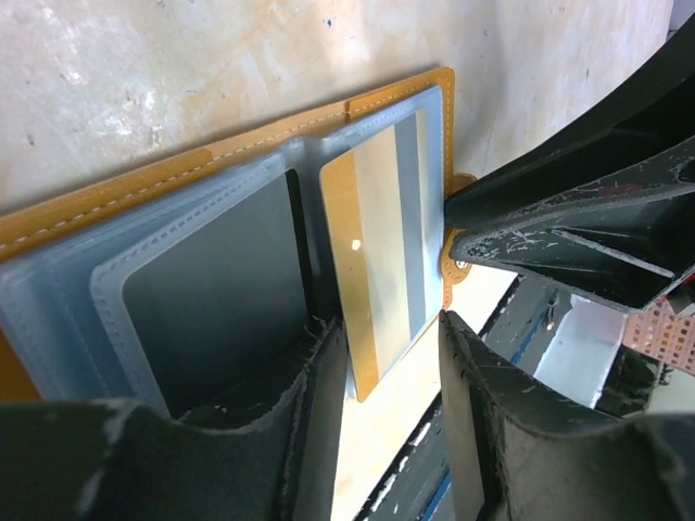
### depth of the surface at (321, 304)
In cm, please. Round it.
14 cm

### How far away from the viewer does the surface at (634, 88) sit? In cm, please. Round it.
15 cm

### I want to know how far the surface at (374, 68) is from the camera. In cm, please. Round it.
14 cm

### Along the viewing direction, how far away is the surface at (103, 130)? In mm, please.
88 mm

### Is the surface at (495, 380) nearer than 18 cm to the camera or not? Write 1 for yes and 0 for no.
1

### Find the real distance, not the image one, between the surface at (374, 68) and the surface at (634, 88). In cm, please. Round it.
9 cm

